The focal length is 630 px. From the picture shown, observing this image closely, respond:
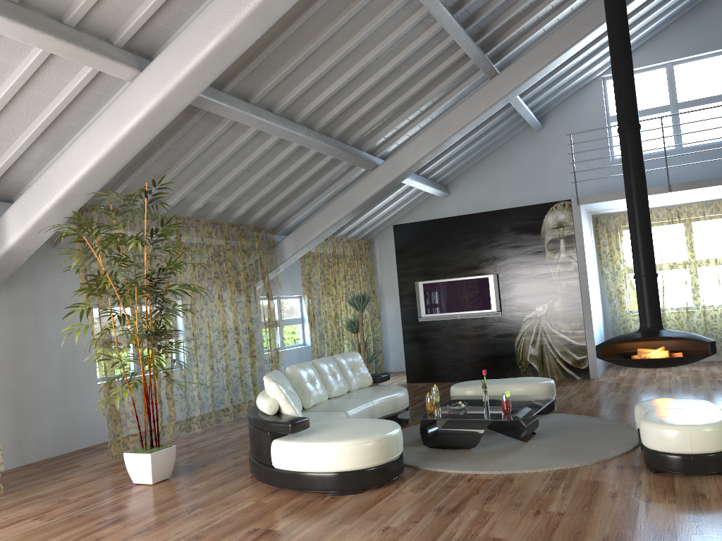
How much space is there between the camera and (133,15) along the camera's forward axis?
462 centimetres

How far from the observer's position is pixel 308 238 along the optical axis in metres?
9.19

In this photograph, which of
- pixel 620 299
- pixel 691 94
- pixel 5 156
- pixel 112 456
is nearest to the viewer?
pixel 5 156

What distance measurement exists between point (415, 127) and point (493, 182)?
3.07 m

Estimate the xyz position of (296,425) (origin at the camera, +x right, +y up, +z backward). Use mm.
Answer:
(-470, -1127, -4554)

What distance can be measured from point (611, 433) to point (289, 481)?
9.37ft

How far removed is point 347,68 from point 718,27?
6.70 m

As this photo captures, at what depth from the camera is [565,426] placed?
231 inches

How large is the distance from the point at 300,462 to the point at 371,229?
7.72 meters

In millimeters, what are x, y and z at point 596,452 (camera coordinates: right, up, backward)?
(1827, -1416, -4857)

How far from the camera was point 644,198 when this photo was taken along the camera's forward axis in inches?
265

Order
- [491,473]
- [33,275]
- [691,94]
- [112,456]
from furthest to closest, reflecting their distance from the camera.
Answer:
[691,94] > [112,456] > [33,275] > [491,473]

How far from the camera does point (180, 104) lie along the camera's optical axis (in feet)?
16.0

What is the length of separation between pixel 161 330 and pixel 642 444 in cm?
404

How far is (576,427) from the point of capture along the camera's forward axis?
5.81 meters

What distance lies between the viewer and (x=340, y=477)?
4.35 m

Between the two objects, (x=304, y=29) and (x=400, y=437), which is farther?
(x=304, y=29)

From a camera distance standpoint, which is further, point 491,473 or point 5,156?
point 5,156

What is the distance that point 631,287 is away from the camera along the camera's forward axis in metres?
14.7

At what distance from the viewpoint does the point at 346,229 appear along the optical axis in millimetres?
11098

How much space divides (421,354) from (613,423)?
4.45 m

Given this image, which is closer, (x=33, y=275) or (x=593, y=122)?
(x=33, y=275)

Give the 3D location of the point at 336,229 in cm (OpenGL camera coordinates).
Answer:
(-36, 61, -925)
